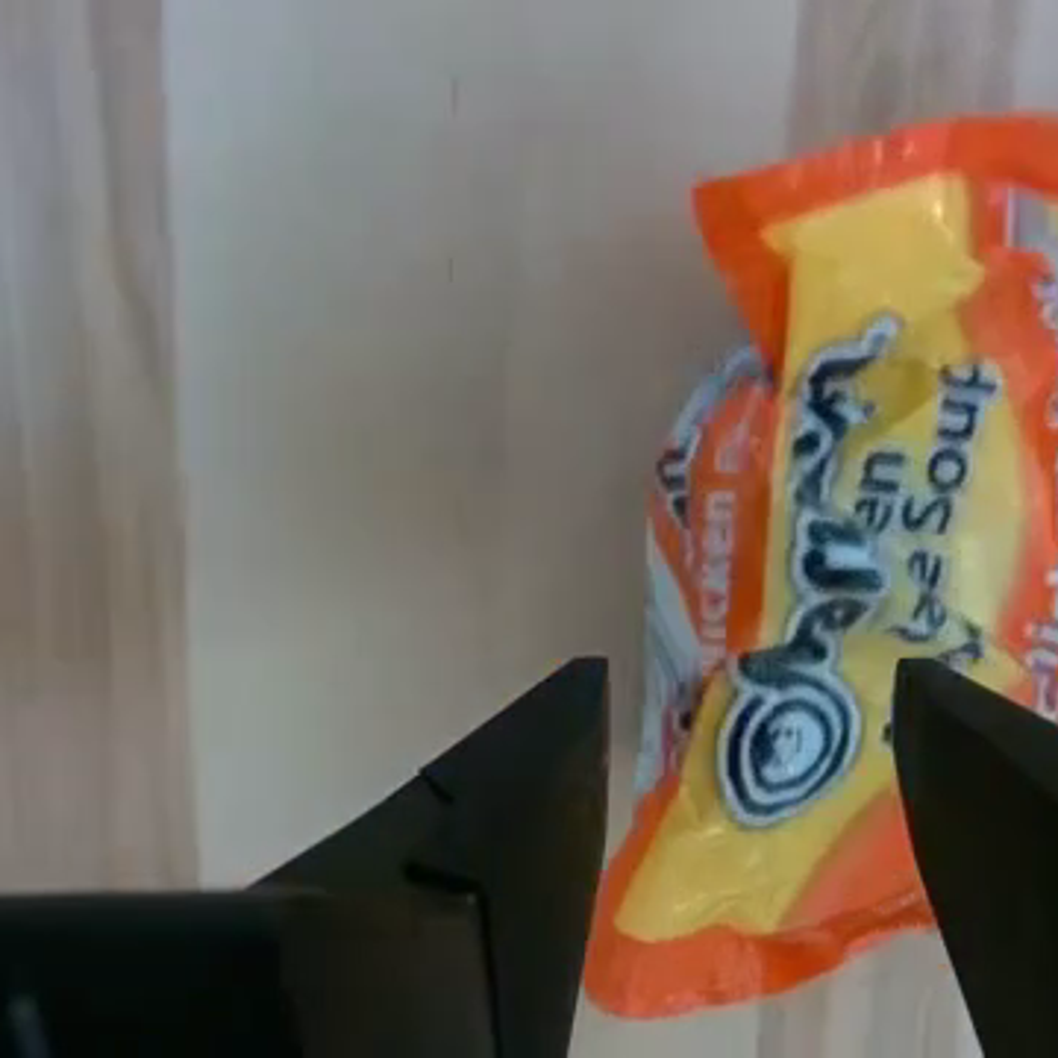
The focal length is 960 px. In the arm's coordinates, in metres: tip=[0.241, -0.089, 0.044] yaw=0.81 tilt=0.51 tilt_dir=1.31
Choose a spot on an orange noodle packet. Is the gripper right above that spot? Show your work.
Orange noodle packet: at (906, 530)
Where the gripper would land: (691, 674)
Gap right in the image ≈ 0.031 m
Gap up in the image ≈ 0.017 m
Image right, in the arm's axes = (cos(yaw), sin(yaw)) = (cos(0.81), sin(0.81)) = (0.689, 0.724)
Image up, in the arm's axes = (-sin(yaw), cos(yaw)) = (-0.724, 0.689)
Move = gap right × image right + gap up × image up = 0.031 × (0.689, 0.724) + 0.017 × (-0.724, 0.689) = (0.009, 0.034) m
Target = tip + move = (0.241, -0.089) + (0.009, 0.034) = (0.250, -0.055) m
Distance to move = √(0.009² + 0.034²) = 0.035 m
Lined up (within 0.02 m)? 0.035 ≥ 0.02, so no
